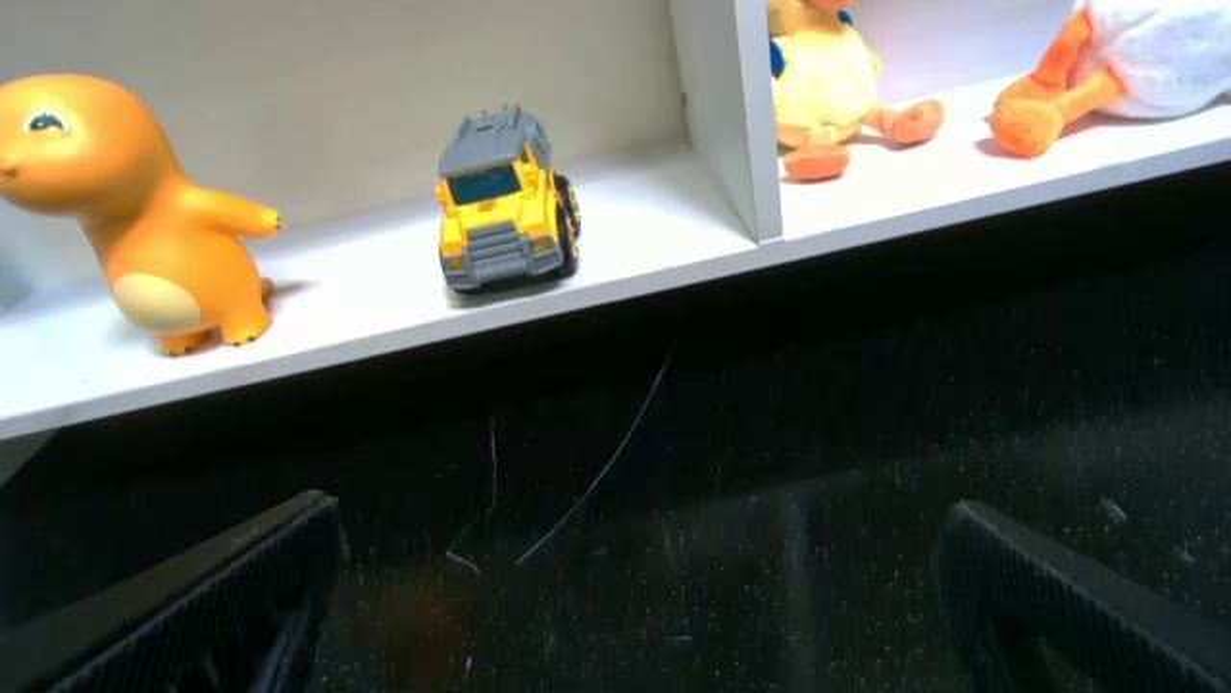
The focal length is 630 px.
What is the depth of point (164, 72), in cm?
40.9
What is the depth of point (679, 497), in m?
0.300
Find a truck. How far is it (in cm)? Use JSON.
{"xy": [504, 203], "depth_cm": 28.8}
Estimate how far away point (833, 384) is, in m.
0.345
